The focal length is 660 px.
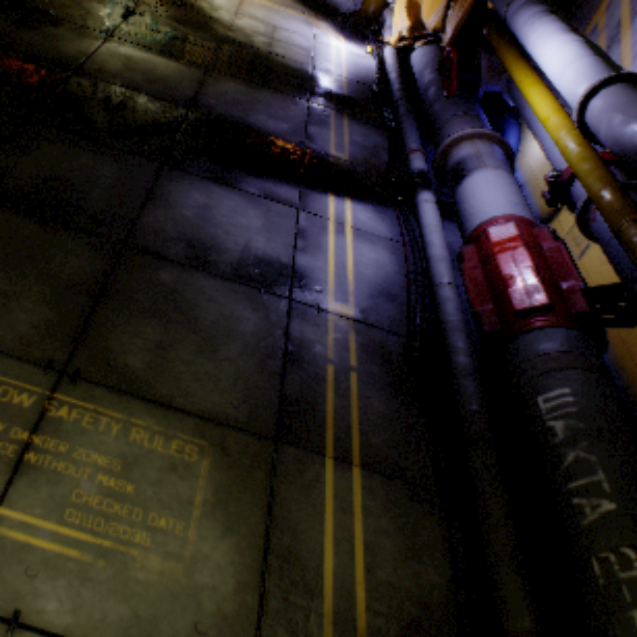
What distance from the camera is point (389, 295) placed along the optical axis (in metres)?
6.43

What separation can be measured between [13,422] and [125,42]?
6489mm

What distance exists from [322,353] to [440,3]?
764 cm

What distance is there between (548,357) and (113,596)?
11.3ft

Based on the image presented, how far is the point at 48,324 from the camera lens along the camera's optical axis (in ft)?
15.1

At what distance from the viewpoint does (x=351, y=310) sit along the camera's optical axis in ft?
19.9

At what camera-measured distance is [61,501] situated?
3.79 m

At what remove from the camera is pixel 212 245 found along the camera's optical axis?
19.6 ft

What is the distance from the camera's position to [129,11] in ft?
30.7

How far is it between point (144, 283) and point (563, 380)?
3185mm

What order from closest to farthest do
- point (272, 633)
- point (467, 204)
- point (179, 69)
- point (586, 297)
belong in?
point (272, 633)
point (586, 297)
point (467, 204)
point (179, 69)

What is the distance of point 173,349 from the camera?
16.1 ft

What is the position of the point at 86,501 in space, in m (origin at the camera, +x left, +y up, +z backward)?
(1.33, -1.00, -3.86)

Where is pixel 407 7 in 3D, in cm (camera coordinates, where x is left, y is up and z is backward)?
(-161, 559, -1143)

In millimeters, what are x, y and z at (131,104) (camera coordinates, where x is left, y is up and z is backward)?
(2208, 2521, -7339)

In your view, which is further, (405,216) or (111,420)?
(405,216)

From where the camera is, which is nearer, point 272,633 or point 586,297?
point 272,633

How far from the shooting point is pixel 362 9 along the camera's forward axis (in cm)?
1342

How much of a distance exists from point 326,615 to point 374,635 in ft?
0.90

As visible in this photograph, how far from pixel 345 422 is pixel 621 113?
307 centimetres

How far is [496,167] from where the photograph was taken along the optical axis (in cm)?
764

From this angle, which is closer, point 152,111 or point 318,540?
point 318,540

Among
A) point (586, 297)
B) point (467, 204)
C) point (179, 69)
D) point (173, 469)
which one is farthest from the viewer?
point (179, 69)
